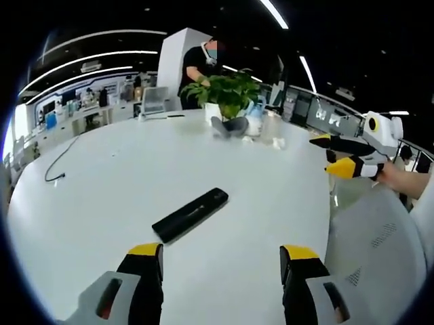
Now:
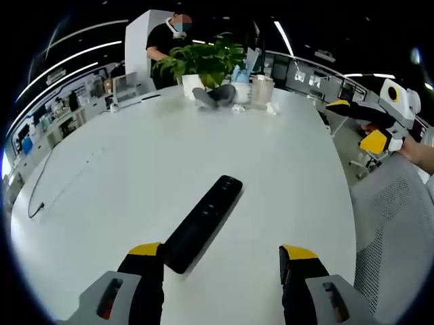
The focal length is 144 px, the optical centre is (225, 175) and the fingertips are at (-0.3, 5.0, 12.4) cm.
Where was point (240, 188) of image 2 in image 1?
[226, 199]
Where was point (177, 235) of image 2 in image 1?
[168, 220]
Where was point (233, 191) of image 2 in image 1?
[220, 200]
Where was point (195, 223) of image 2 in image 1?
[185, 214]
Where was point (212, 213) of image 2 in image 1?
[199, 211]
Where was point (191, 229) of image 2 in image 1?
[180, 219]
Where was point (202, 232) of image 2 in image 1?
[187, 222]
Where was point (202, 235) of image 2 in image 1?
[187, 223]
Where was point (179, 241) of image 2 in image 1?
[169, 224]
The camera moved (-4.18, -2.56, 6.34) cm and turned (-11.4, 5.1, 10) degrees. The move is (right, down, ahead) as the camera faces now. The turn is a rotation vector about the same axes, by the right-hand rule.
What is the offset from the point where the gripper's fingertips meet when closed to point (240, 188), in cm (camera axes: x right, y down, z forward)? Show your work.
In image 1: (226, 199)
Lens distortion: small
With the camera's turn undone = (226, 199) rotated by (11.4, -5.1, -10) degrees = (215, 171)
Shift in x = 215 - 240 = -25 px
Pixels from centre = 215 - 225 = -10 px
Depth = (focal length · move right - pixels from centre · move ahead) / shift = (144 · (-4.18) - (-10) · 6.34) / (-25) = (-601.92 - (-63.4)) / (-25) = -538.52 / (-25) = 21.5 cm
Right of the camera = (x - centre x) · depth / focal length = (240 - 225) · 21.5 / 144 = 2.2 cm
Down from the camera = (y - centre y) · depth / focal length = (188 - 175) · 21.5 / 144 = 1.9 cm
Offset = (right, down, depth) - fingertips = (2.2, 1.9, 21.5) - (-0.3, 5.0, 12.4) = (2.5, -3.1, 9.1) cm
Would closing now pinch that exact spot? no
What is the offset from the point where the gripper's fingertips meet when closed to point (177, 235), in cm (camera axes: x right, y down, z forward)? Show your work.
In image 1: (168, 220)
Lens distortion: small
With the camera's turn undone = (168, 220) rotated by (11.4, -5.1, -10) degrees = (162, 201)
Shift in y = 201 - 235 = -34 px
Pixels from centre = 201 - 175 = 26 px
Depth = (focal length · move down - pixels from centre · move ahead) / shift = (144 · (-2.56) - 26 · 6.34) / (-34) = (-368.64 - 164.84) / (-34) = -533.48 / (-34) = 15.7 cm
Right of the camera ≈ -5.8 cm
Down from the camera ≈ 7.3 cm
Offset = (right, down, depth) - fingertips = (-5.8, 7.3, 15.7) - (-0.3, 5.0, 12.4) = (-5.5, 2.3, 3.3) cm
Would closing now pinch that exact spot? no
